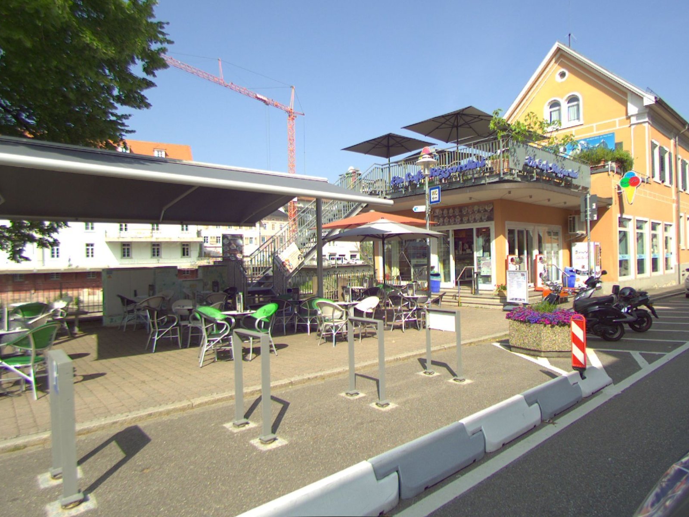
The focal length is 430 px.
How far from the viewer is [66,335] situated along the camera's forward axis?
9058 mm

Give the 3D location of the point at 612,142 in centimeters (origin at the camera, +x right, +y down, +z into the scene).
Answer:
(1076, -445, 1713)

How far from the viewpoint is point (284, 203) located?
37.9 ft

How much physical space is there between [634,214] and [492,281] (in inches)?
347

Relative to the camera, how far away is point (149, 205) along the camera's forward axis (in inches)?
389

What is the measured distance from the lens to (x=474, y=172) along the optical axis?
55.1ft

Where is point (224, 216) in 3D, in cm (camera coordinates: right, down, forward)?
(-331, -111, 1172)

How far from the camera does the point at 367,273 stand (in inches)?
640

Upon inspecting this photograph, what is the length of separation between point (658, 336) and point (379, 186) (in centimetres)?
1284

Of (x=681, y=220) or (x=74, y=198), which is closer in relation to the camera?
(x=74, y=198)

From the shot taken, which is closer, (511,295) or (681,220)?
(511,295)

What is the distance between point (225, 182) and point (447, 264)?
37.3ft

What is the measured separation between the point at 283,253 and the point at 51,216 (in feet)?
20.4

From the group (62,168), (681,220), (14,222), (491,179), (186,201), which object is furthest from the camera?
(681,220)

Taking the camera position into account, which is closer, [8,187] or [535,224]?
[8,187]

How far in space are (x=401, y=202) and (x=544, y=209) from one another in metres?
5.33

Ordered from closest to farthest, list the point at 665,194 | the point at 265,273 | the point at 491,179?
the point at 491,179 → the point at 265,273 → the point at 665,194

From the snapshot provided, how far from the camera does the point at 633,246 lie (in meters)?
18.3

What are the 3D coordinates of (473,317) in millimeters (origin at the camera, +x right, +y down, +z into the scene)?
(3328, 1469, 11036)

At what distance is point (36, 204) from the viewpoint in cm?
879

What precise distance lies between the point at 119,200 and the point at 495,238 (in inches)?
433

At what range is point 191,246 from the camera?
58907mm

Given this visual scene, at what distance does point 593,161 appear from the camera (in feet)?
56.5
